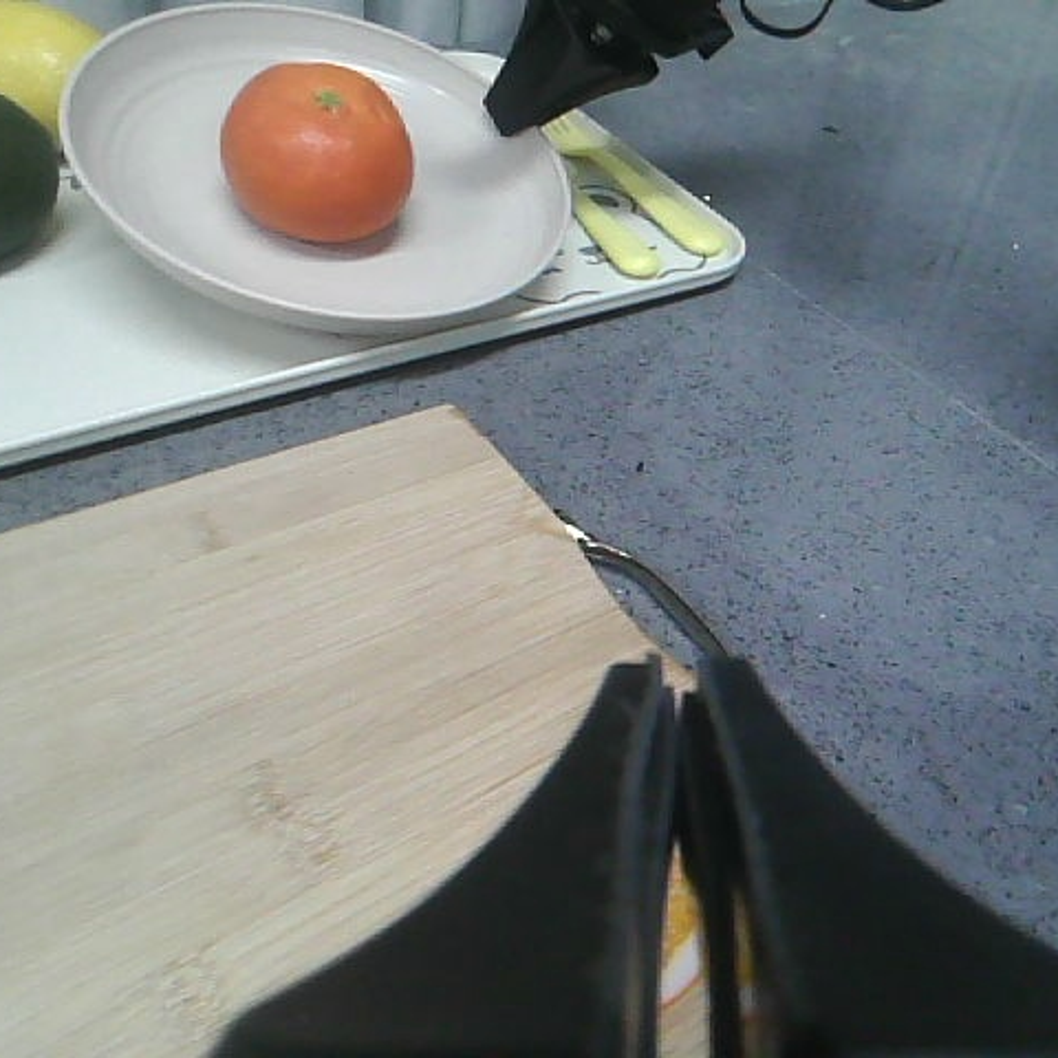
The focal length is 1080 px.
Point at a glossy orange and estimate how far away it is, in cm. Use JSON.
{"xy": [314, 142], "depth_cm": 41.0}
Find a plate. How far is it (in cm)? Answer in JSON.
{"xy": [481, 230], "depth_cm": 48.6}
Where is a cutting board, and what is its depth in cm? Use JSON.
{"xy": [270, 684], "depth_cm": 29.3}
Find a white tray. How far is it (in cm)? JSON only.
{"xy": [93, 351], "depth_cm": 40.2}
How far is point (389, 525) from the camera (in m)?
0.343
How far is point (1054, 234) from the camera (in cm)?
63.1
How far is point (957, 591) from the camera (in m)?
0.387
